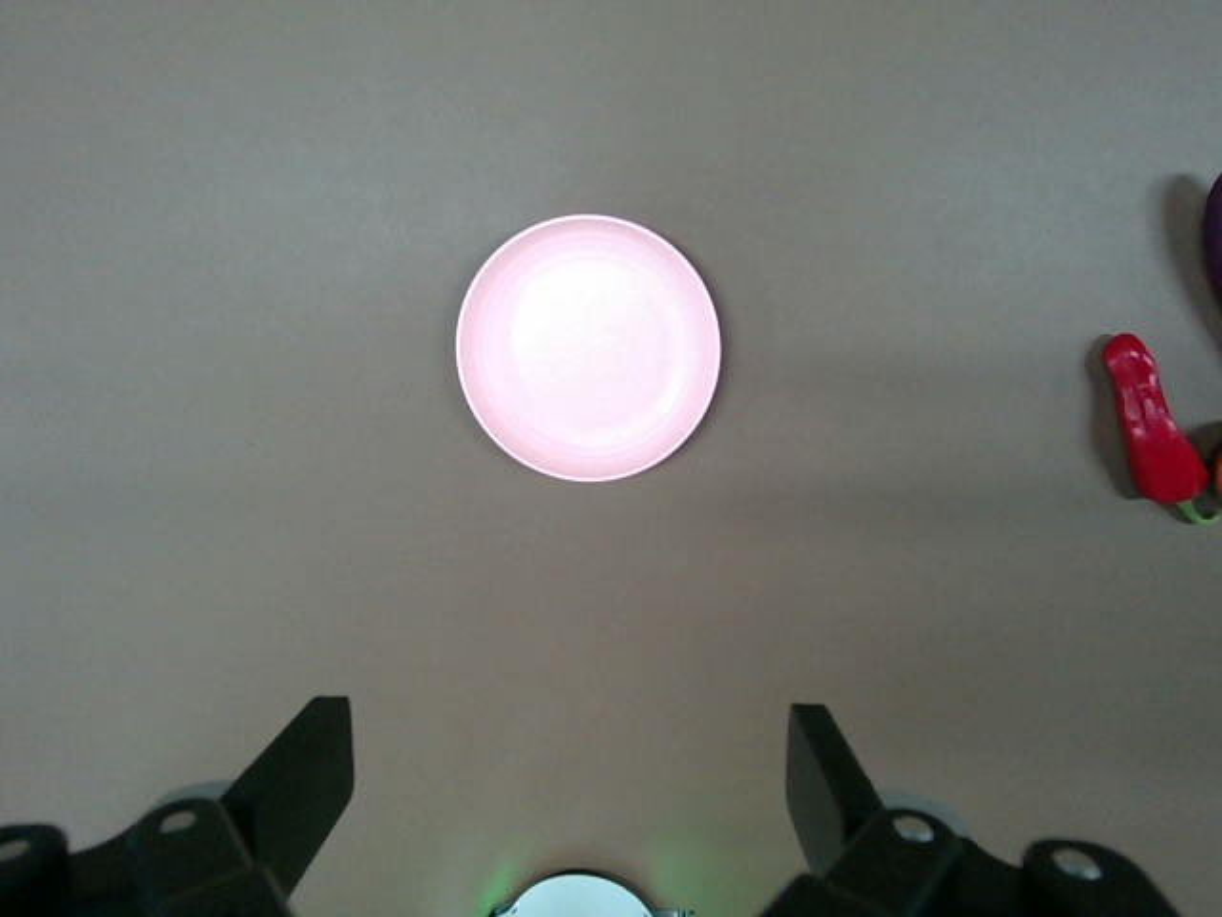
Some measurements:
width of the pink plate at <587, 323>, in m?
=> 0.197 m.
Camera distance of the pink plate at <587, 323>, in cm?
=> 56.1 cm.
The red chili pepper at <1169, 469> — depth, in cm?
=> 54.1 cm.
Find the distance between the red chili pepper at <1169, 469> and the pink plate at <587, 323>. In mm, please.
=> 444 mm.
